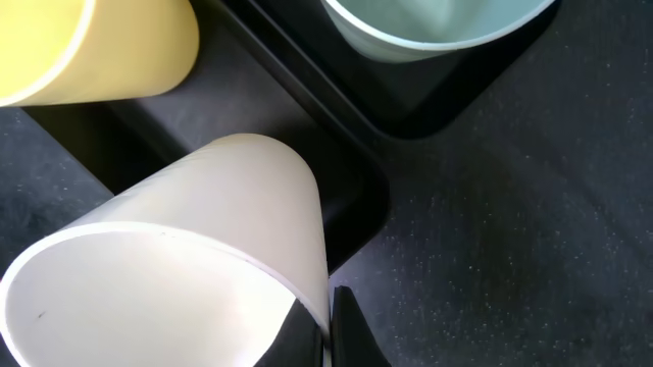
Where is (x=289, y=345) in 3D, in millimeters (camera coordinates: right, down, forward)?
(-7, 31, 66)

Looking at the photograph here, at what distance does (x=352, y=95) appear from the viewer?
157mm

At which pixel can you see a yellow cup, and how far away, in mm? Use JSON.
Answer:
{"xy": [92, 45], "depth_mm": 83}

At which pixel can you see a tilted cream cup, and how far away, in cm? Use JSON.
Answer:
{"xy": [204, 236], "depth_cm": 5.9}

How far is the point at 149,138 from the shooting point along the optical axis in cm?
16.2

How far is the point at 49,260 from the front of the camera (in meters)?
0.07

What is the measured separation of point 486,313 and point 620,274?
0.07 meters

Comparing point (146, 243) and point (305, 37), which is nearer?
point (146, 243)

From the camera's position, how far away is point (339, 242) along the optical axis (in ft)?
0.55

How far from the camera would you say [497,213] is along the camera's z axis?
16.7 centimetres

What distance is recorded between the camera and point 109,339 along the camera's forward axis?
3.54 inches

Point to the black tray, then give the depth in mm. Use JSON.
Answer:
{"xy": [355, 192], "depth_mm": 167}

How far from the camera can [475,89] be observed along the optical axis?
0.15 metres

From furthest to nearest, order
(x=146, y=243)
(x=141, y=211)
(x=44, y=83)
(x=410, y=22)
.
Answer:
(x=410, y=22)
(x=146, y=243)
(x=44, y=83)
(x=141, y=211)

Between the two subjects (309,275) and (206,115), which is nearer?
(309,275)

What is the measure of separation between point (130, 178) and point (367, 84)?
119mm

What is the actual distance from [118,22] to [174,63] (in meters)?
0.05

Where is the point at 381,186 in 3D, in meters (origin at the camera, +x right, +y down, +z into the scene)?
(0.028, 0.000, 0.165)

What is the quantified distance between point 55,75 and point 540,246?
206 mm

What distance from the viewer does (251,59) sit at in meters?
0.15
